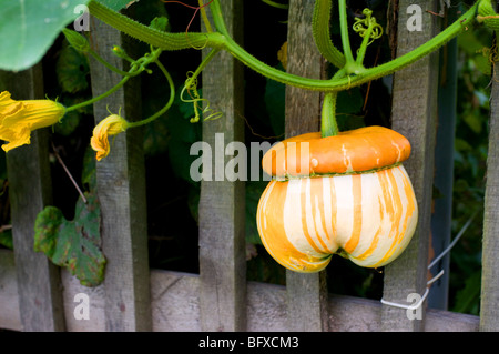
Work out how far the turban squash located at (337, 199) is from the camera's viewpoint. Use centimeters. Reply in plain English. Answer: Seen from the camera, the turban squash located at (337, 199) lies at a depth of 82.7 cm.
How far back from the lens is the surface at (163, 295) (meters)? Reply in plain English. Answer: The distance from the camera to the surface at (163, 295) is 1.140 m.
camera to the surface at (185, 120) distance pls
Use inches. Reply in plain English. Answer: In this image, the depth of the surface at (185, 120) is roughly 42.2 in.
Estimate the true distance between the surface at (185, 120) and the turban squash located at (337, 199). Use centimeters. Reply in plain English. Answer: Taking depth into account, the surface at (185, 120) and the turban squash located at (337, 199) are 32.5 cm apart.
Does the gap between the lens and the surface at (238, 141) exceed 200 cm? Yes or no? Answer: No.
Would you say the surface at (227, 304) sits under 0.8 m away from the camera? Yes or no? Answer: No.
